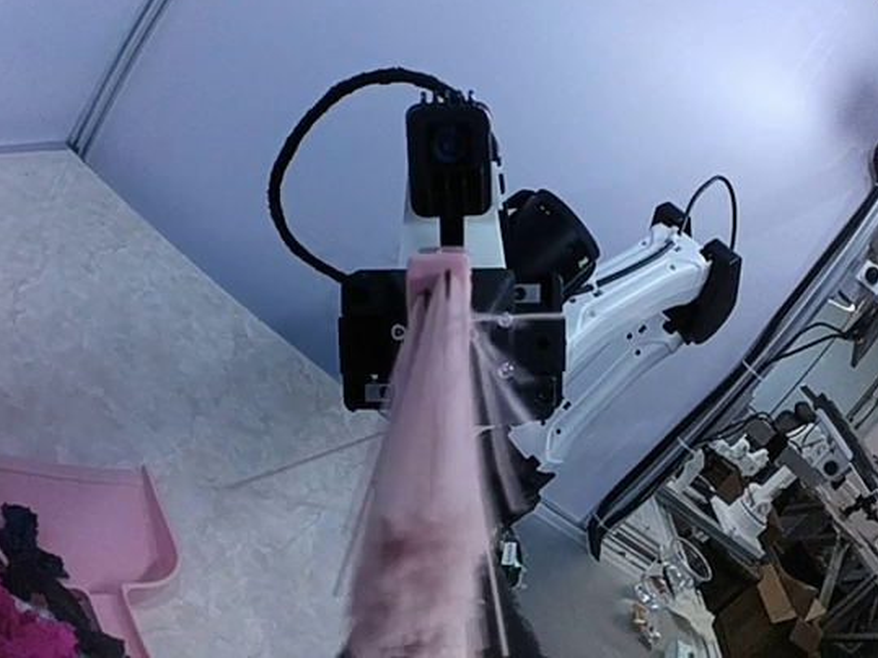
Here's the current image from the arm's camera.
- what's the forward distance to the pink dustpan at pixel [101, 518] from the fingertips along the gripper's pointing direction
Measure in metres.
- About 0.172 metres along the axis.
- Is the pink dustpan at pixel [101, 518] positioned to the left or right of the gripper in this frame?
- Left, I think.
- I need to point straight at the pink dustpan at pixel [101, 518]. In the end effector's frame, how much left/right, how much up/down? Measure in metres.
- You'd move 0.244 metres to the left and 0.233 metres down.
